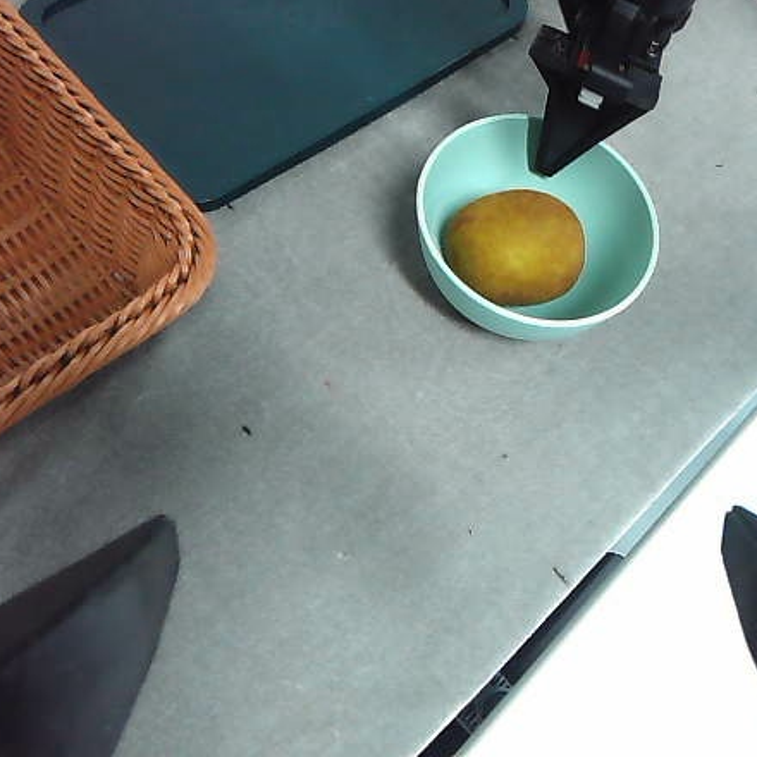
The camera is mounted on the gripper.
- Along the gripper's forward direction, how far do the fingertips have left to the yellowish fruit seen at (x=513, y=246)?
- 25.9 centimeters
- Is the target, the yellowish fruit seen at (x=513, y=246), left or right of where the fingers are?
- right
